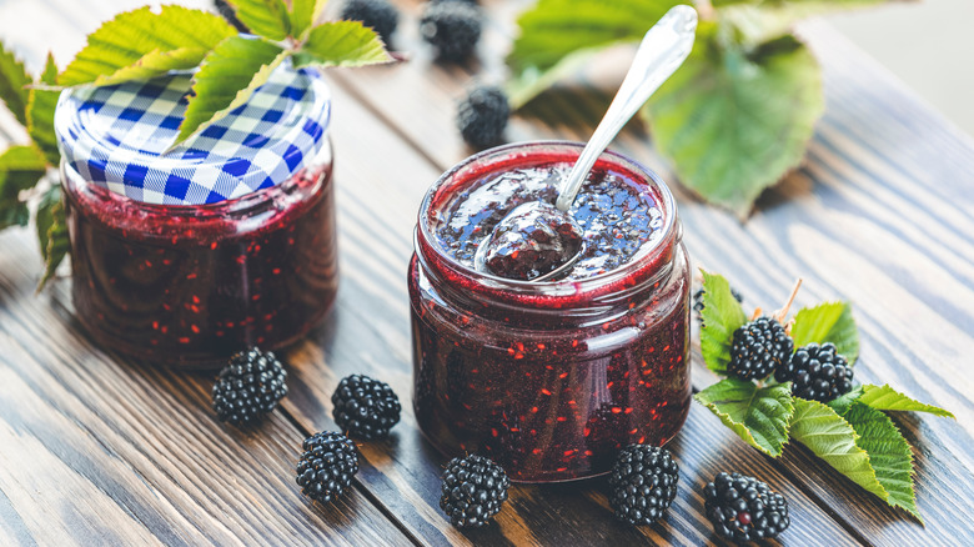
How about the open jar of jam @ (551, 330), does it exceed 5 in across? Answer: No
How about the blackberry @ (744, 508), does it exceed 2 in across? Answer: No
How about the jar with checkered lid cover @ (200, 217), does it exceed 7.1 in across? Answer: No
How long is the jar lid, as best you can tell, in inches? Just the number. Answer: 3
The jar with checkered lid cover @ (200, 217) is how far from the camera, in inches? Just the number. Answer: 19
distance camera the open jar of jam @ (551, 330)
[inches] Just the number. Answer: 17
